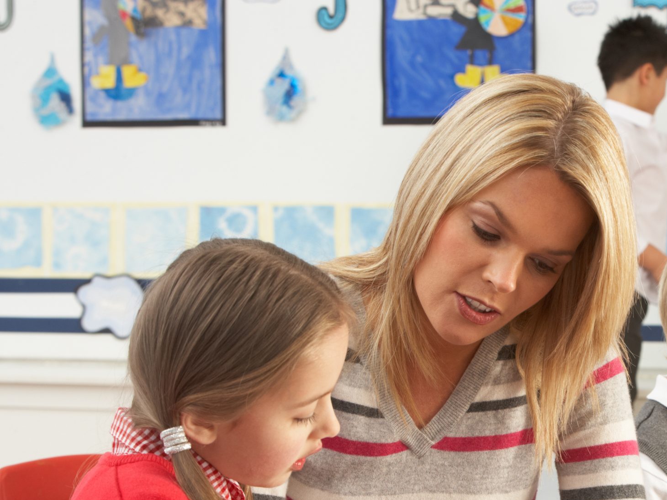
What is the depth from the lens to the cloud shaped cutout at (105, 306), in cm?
769.8
